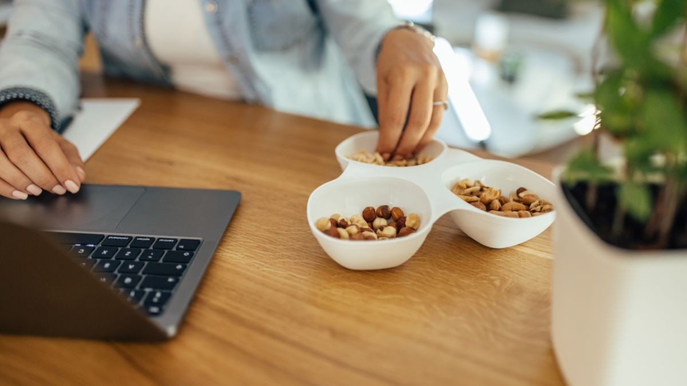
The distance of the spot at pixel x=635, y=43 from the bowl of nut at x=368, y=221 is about 27.1 cm.
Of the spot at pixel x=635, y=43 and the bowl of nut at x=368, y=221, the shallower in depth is the spot at pixel x=635, y=43.
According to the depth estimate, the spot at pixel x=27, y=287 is 48.7 cm from the camera.
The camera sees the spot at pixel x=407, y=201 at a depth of 60.0 cm.
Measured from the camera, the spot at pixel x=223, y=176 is 71.6 cm away.
